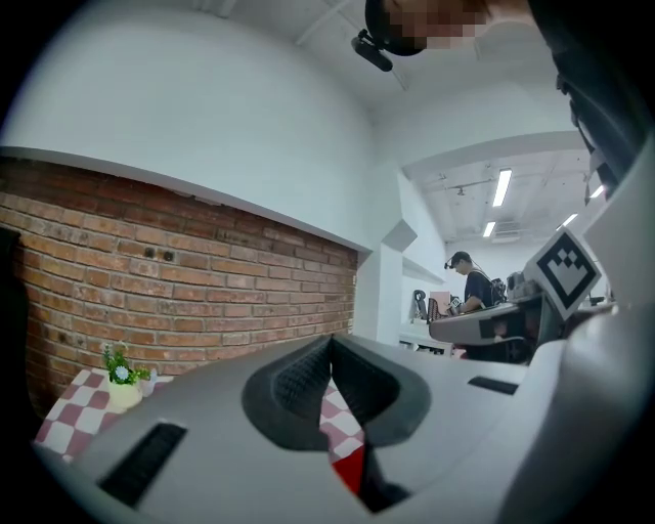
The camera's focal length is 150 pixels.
Input: The surface at column 246, row 274 to the surface at column 256, row 139, how far?
Output: About 56.0cm
Input: distance camera the surface at column 256, row 139
Output: About 49.5cm
Input: From this vantage point, how far off is the surface at column 355, row 312?
Output: About 108.0cm
